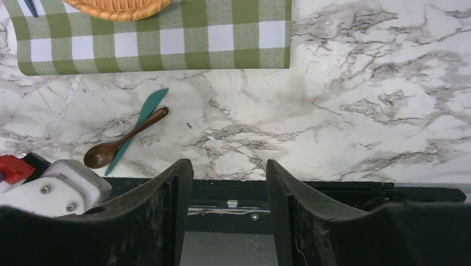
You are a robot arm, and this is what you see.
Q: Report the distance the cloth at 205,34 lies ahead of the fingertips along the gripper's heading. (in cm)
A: 14.7 cm
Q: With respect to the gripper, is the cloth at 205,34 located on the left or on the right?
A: Left
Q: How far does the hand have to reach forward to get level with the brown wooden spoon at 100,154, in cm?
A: 11.4 cm
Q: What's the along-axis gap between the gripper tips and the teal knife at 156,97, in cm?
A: 14.3 cm
